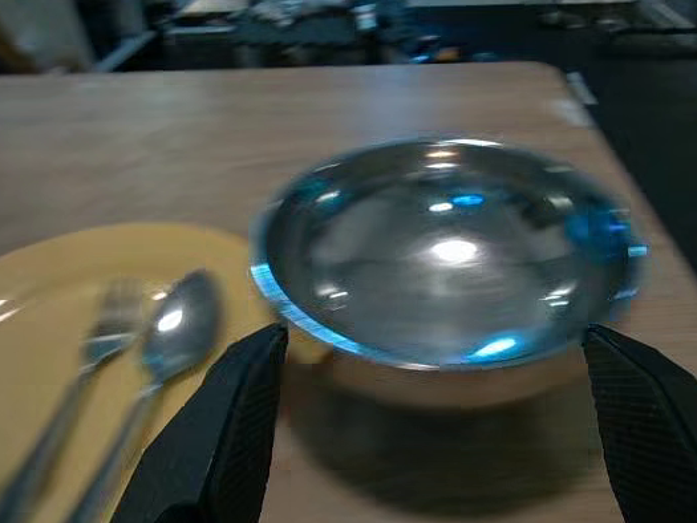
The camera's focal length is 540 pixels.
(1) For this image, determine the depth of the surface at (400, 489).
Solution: Close to 8.1 inches.
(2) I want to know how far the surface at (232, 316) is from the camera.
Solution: It's 10.8 inches away.
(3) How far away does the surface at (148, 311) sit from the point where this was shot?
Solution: It's about 11.2 inches away.
